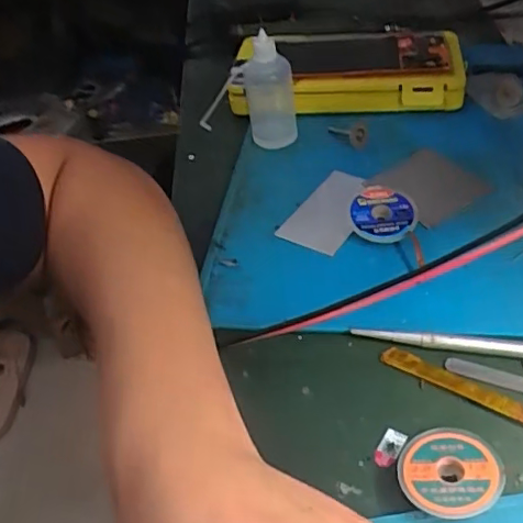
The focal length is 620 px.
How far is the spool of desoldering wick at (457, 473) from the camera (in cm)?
27.8
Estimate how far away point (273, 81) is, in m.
0.441
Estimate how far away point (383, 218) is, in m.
0.390
